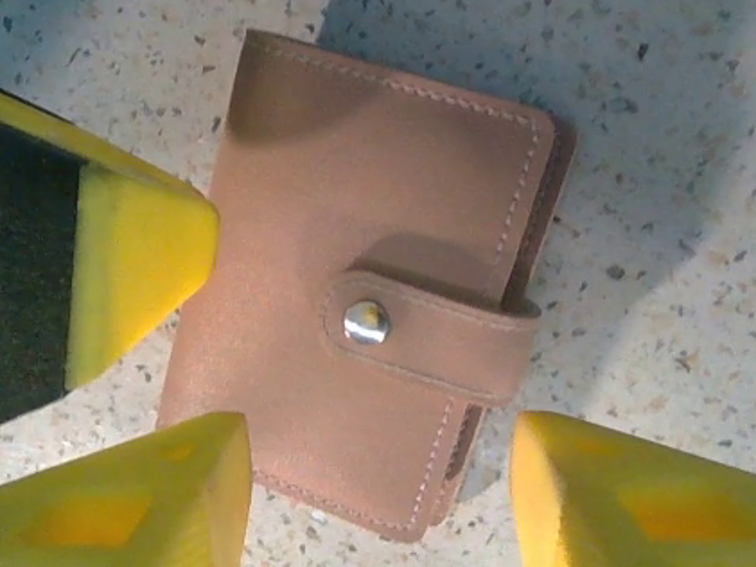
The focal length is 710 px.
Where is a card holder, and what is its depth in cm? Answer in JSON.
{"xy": [376, 343], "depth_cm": 15.0}
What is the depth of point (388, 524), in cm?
15.9
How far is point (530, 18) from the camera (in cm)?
15.5
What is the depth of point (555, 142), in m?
0.143
